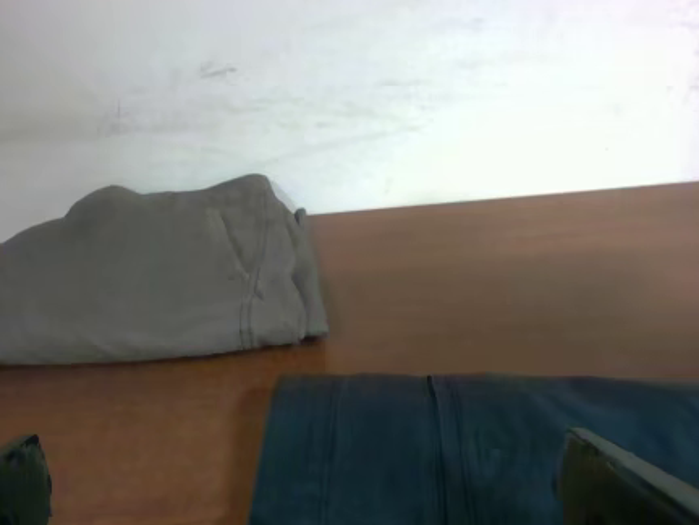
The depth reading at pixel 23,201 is 57 cm.
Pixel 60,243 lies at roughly 48 cm from the camera.
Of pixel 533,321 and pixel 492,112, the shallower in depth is pixel 533,321.
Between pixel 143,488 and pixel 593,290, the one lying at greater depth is pixel 593,290.
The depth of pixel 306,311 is 41 cm.
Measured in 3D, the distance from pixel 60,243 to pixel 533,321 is 43 cm.
